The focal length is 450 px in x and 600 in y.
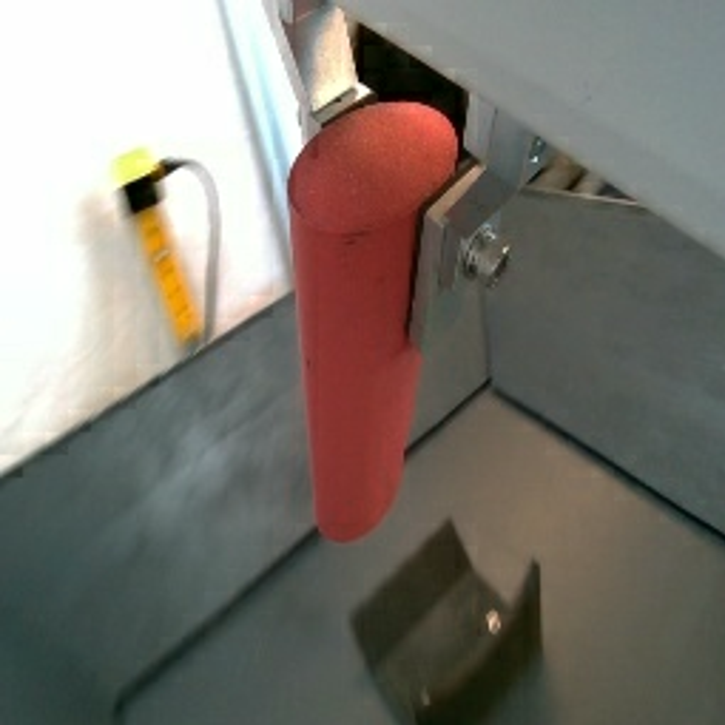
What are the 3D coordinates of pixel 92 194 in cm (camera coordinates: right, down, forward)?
(-32.6, -15.2, 52.9)

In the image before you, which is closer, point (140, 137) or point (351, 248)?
point (351, 248)

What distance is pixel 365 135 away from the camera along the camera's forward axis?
125 mm

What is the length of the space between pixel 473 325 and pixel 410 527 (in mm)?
247

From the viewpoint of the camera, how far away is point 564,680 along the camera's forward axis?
1.127ft

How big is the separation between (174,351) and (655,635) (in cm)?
58.8

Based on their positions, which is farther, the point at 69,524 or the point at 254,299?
the point at 254,299

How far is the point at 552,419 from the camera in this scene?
521 millimetres

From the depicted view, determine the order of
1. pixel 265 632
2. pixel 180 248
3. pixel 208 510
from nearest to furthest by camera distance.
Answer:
pixel 265 632, pixel 208 510, pixel 180 248

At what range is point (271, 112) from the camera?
0.597m

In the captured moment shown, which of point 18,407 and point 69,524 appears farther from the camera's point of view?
point 18,407

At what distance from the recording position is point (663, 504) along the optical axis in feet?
1.384

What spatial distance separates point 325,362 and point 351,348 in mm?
11

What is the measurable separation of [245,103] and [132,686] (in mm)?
522

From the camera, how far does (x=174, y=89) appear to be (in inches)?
21.30

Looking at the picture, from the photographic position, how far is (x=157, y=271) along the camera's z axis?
53.2 centimetres

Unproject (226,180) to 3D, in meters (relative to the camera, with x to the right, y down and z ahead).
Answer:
(-0.183, -0.183, 0.593)

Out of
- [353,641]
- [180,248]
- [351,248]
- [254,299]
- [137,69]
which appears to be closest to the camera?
[351,248]

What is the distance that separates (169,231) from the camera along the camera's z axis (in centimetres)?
57.5

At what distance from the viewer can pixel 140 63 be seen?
52.0cm

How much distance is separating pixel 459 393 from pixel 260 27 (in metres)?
0.439

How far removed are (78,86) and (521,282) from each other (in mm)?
564

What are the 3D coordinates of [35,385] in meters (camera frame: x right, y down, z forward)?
(-0.412, 0.021, 0.548)
